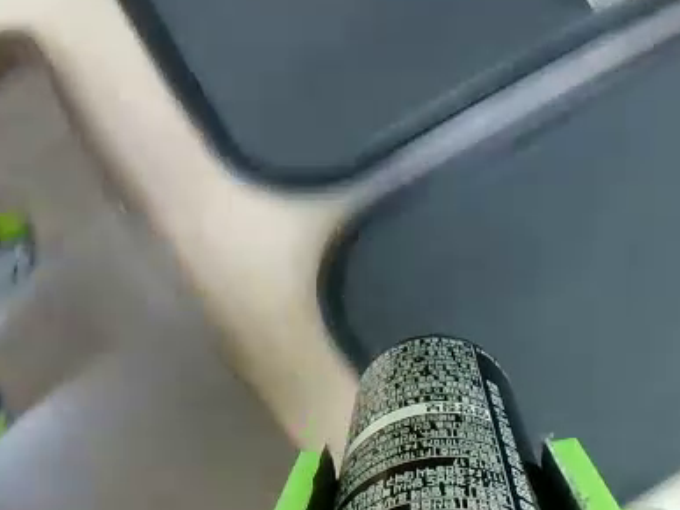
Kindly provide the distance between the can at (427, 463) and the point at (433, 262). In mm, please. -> 237
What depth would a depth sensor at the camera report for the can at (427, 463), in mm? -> 113
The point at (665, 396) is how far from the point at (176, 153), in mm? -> 328
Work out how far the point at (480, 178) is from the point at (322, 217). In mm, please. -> 87
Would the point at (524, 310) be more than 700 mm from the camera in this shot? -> No
